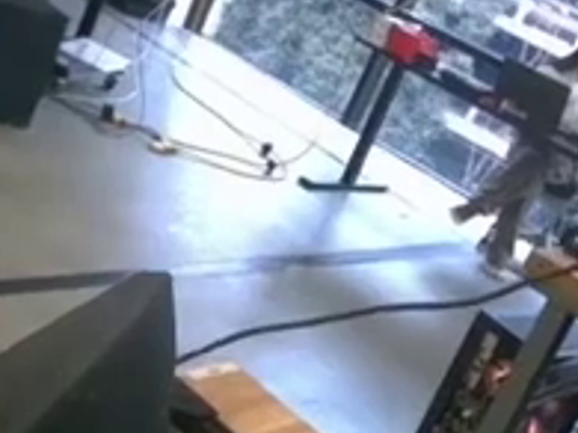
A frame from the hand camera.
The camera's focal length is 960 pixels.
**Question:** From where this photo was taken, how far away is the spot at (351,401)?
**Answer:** Somewhere near 2877 mm.

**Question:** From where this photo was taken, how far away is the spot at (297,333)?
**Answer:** Somewhere near 3187 mm.

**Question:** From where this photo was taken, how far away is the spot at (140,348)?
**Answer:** Somewhere near 94 mm.

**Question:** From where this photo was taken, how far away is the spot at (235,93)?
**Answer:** Somewhere near 5362 mm.

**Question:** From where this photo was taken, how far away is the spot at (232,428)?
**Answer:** Somewhere near 832 mm.

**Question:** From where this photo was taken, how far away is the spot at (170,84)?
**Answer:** Somewhere near 5188 mm.

